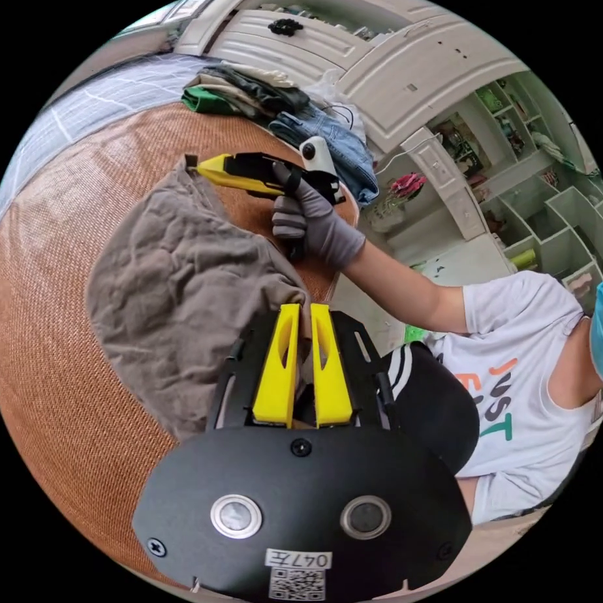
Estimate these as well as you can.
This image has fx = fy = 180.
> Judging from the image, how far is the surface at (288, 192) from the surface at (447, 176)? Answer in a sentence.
The direct distance between the surface at (288, 192) and the surface at (447, 176) works out to 3.72 meters.
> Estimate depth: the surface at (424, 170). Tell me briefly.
The surface at (424, 170) is at a depth of 2.46 meters.
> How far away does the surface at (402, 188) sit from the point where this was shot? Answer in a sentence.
Relative to the camera, the surface at (402, 188) sits at a depth of 2.83 meters.
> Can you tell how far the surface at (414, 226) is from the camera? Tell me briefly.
The scene depth at the surface at (414, 226) is 4.68 meters.
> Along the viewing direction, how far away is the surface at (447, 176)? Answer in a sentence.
In this image, the depth of the surface at (447, 176) is roughly 2.30 meters.
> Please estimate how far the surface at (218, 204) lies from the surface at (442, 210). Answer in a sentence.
A string stretched from the surface at (218, 204) to the surface at (442, 210) would measure 5.27 meters.
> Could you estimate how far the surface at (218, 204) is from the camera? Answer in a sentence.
The surface at (218, 204) lies at roughly 0.79 meters from the camera.
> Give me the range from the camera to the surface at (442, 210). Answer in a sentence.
The surface at (442, 210) lies at roughly 3.58 meters from the camera.
